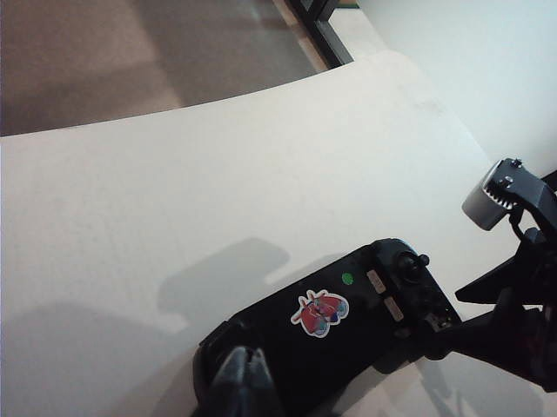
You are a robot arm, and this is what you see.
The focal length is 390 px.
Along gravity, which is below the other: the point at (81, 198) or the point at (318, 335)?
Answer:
It's the point at (81, 198).
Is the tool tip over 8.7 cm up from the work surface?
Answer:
Yes
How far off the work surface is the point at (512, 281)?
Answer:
It's 9.3 cm up.
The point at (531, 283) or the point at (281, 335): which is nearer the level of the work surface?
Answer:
It's the point at (281, 335).
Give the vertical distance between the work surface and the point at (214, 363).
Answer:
It's 3.3 cm up.
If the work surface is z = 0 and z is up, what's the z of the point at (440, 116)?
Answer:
It's 0.0 cm up.
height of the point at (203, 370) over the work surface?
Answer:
It's 3.0 cm up.
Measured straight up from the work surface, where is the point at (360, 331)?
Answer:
It's 2.7 cm up.
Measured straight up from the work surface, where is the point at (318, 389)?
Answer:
It's 2.8 cm up.
